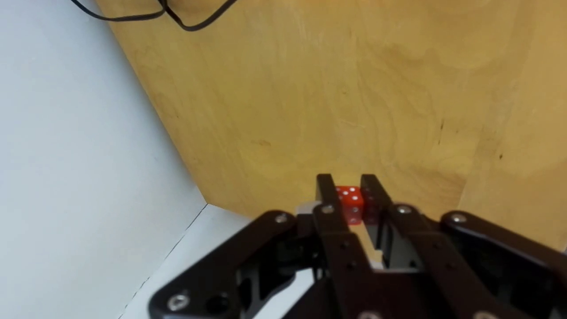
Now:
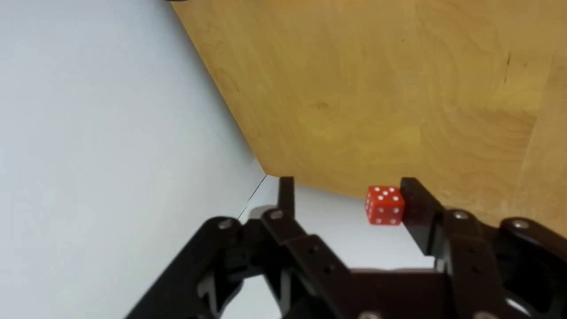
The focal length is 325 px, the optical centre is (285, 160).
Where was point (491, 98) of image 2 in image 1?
[426, 158]
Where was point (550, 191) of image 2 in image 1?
hidden
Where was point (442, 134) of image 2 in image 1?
hidden
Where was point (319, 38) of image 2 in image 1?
[262, 79]
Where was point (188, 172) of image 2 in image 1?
[116, 200]
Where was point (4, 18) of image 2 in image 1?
out of view
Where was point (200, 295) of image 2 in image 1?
on the gripper
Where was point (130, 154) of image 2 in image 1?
[44, 180]
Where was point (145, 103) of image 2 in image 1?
[69, 124]
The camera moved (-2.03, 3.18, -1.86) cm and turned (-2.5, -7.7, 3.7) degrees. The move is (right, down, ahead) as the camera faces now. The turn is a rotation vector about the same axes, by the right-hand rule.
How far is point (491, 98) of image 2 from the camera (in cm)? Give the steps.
Same point in image 1: (426, 158)
Lens distortion: small
Without the rotation = (426, 158) rotated by (2.5, 7.7, -3.7) degrees = (481, 132)
Shift in y = 132 - 98 = 34 px
Pixels from centre = 132 - 160 = -28 px
Depth = (focal length * move down - pixels from centre * move ahead) / shift = (325 * 3.18 - (-28) * (-1.86)) / 34 = (1033.5 - 52.08) / 34 = 981.42 / 34 = 28.9 cm
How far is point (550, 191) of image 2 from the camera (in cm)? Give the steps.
Same point in image 1: hidden, so can't triangulate
Estimated depth ≈ 33.3 cm
